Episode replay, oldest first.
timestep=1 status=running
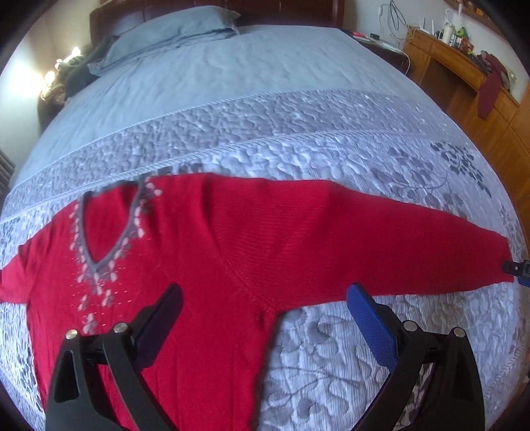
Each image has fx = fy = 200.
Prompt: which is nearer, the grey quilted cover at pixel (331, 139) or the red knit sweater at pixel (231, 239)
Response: The red knit sweater.

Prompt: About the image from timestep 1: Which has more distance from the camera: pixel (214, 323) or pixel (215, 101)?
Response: Pixel (215, 101).

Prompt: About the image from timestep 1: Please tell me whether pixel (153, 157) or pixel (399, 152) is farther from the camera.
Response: Pixel (153, 157).

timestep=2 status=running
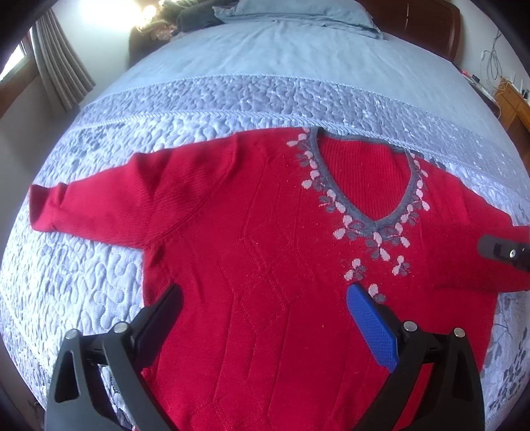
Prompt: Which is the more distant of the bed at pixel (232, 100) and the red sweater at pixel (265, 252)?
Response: The bed.

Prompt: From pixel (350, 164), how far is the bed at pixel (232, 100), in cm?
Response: About 22.9 cm.

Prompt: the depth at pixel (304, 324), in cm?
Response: About 15.5 cm.

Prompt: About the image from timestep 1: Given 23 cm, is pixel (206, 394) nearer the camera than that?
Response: Yes.

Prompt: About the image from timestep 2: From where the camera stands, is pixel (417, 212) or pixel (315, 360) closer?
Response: Pixel (315, 360).

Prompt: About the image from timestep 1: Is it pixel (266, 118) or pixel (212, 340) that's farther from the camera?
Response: Pixel (266, 118).

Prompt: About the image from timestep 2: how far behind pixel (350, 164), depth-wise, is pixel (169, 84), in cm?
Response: About 12.4 cm.

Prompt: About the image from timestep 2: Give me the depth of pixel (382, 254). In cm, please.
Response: About 18.1 cm.

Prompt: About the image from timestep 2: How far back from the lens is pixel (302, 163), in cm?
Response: About 23.4 cm.

